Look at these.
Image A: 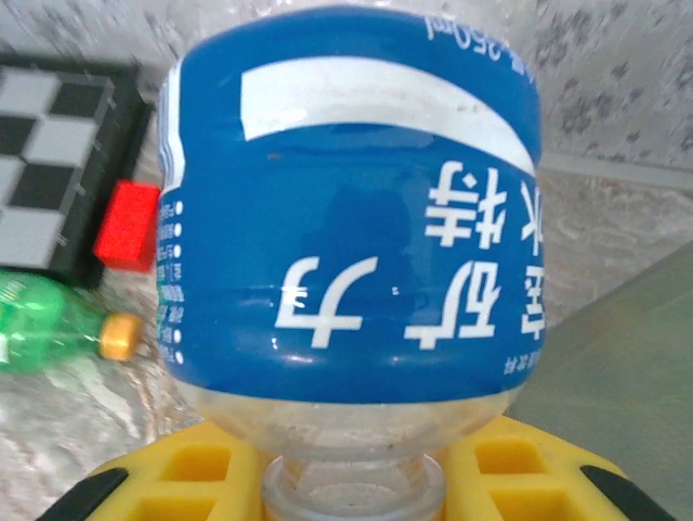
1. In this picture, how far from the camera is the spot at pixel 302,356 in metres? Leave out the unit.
0.054
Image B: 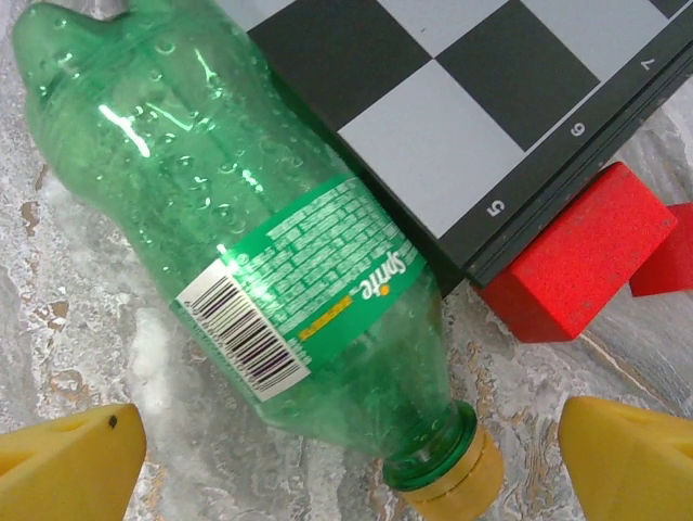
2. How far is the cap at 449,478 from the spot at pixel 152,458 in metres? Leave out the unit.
0.089
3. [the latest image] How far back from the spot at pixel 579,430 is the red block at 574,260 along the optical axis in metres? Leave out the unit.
0.044
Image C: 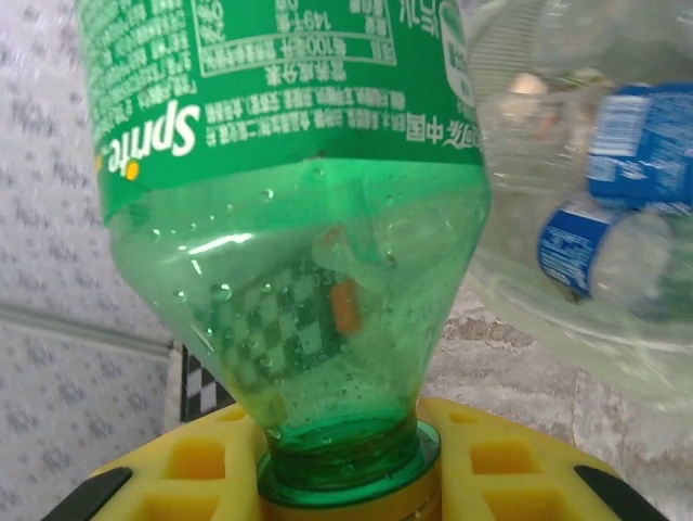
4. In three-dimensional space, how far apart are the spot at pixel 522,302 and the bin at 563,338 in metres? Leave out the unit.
0.023
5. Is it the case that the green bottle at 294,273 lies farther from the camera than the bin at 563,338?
no
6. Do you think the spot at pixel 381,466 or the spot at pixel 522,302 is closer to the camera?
spot at pixel 381,466
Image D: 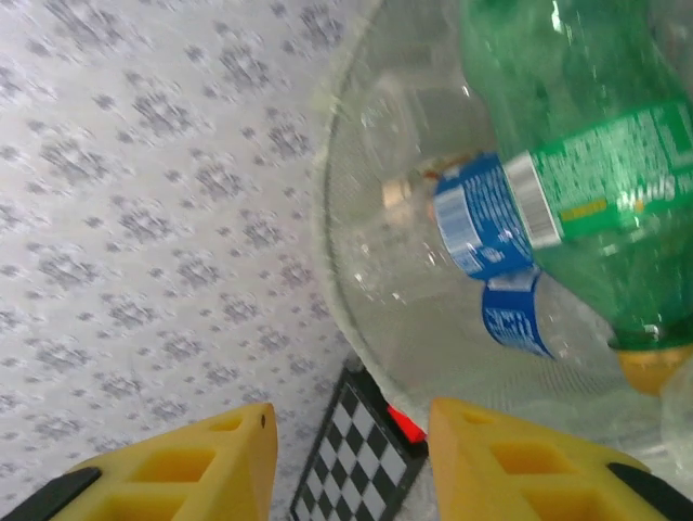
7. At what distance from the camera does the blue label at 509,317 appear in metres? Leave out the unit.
0.230
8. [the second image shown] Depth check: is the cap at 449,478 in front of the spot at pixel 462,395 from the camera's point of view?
yes
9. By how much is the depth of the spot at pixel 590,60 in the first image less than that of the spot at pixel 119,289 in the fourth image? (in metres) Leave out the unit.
0.130
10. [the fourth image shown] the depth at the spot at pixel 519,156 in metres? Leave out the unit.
0.150
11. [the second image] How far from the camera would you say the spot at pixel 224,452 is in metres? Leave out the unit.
0.133
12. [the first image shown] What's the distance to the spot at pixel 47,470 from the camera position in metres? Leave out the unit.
0.261
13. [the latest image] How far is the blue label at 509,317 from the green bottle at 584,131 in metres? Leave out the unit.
0.121
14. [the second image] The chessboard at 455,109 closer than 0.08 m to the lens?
no
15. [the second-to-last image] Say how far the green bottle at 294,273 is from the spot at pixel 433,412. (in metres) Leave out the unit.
0.044
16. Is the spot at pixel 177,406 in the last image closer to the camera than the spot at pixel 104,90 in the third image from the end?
no
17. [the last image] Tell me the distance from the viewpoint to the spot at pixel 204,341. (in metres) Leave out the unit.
0.556
